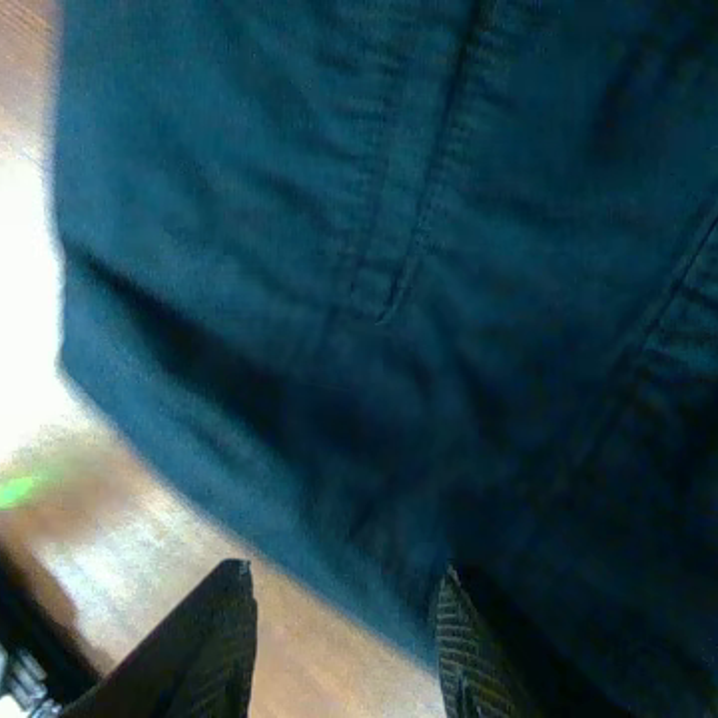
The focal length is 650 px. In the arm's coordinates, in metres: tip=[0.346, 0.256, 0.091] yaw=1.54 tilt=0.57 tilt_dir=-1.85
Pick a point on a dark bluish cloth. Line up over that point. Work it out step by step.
Dark bluish cloth: pixel (525, 296)
Going straight down, the gripper lands at: (537, 399)
Error right in the picture ≈ -0.005 m
Error up in the picture ≈ 0.028 m
Picture right, in the arm's axes = (cos(yaw), sin(yaw)) = (cos(1.54), sin(1.54)) = (0.031, 1.000)
Picture up, in the arm's axes = (-sin(yaw), cos(yaw)) = (-1.000, 0.031)
Move = error right × picture right + error up × picture up = -0.005 × (0.031, 1.000) + 0.028 × (-1.000, 0.031) = (-0.028, -0.004) m
New position = tip + move = (0.346, 0.256) + (-0.028, -0.004) = (0.318, 0.252) m
Length of the move = √((-0.028)² + (-0.004)²) = 0.028 m
Lined up to begin with (within 0.02 m)? 0.028 ≥ 0.02, so no
